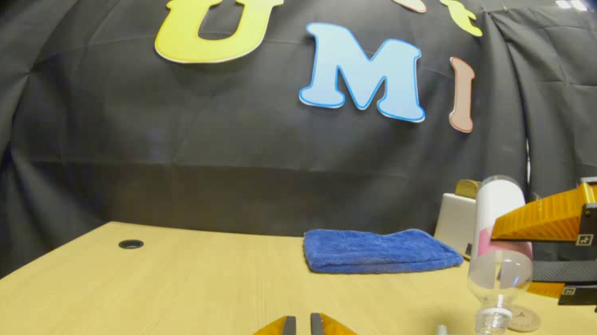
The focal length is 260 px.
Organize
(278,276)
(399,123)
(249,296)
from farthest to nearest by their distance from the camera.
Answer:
(399,123), (278,276), (249,296)

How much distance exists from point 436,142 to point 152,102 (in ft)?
2.671

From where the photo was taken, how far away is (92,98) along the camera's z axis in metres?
0.514

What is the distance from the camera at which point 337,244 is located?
0.517 m

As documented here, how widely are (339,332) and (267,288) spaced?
0.941 ft

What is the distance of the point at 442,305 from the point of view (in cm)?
30.5

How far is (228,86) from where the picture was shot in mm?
606

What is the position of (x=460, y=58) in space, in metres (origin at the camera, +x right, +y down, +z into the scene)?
(0.600, -0.500, 0.752)

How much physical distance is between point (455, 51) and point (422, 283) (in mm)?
911

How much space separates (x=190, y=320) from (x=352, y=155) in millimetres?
567

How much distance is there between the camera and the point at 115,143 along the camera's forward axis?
54.1 cm

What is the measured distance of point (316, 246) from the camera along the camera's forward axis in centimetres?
51.0

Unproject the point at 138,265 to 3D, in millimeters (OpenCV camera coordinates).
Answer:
(-283, 183, 354)

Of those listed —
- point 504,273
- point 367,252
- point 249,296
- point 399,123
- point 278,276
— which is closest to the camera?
point 504,273

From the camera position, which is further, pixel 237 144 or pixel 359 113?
pixel 359 113

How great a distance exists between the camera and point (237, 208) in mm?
617

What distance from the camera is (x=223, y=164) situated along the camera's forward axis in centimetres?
60.8

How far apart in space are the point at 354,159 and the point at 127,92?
63.7cm

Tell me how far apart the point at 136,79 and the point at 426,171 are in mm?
866

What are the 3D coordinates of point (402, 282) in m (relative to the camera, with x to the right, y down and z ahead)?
(0.195, 0.234, 0.400)

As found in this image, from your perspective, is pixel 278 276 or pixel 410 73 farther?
pixel 410 73

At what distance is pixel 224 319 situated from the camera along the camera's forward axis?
0.249 meters

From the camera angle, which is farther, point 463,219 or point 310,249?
point 463,219
